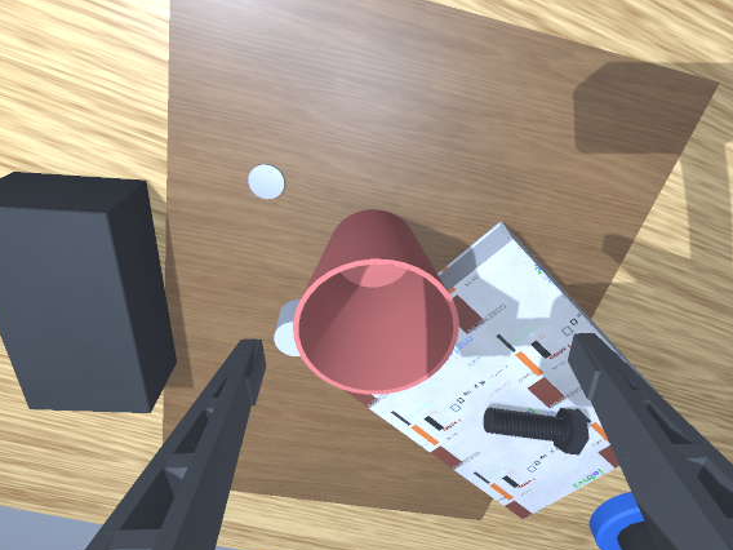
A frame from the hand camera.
Along the camera's viewing axis, the bolt at 541,426 is 368 mm out.
The actual distance between the book at 505,375 and the surface at 129,58 is close to 327 mm.
The cup at 374,309 has a depth from the camera of 342 mm.
